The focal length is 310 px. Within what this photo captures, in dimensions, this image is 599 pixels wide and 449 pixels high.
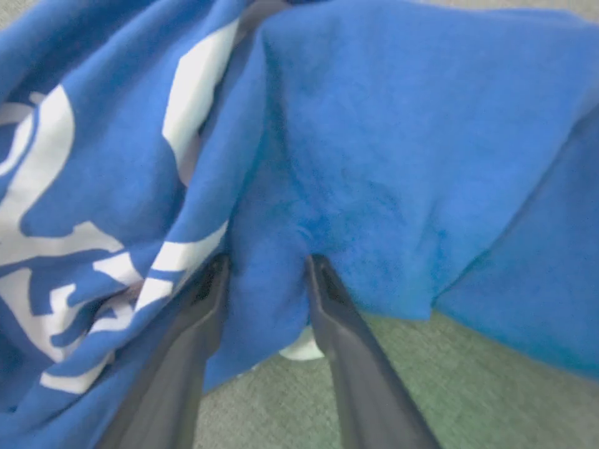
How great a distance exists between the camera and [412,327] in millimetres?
108

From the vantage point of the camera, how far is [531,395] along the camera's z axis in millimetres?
103

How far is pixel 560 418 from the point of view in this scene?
101mm

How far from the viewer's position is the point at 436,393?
0.336 ft

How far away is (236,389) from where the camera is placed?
104 millimetres

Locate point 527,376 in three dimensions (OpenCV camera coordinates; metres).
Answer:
(0.074, 0.049, 0.105)

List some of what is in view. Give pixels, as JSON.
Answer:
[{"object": "blue garment", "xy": [402, 156]}]

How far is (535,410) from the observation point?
102mm

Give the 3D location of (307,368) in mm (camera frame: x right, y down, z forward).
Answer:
(3, 49, 104)

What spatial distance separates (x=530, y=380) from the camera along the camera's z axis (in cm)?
10.4

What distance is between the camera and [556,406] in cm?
10.2
